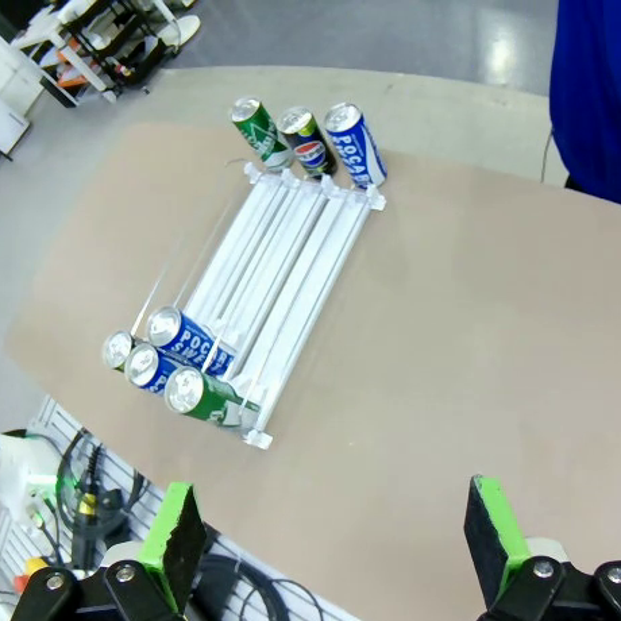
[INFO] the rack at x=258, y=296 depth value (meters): 0.687
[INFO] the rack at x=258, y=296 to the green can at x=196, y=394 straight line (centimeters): 22.2
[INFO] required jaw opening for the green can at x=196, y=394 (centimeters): 4.5
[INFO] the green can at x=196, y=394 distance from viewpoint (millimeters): 503
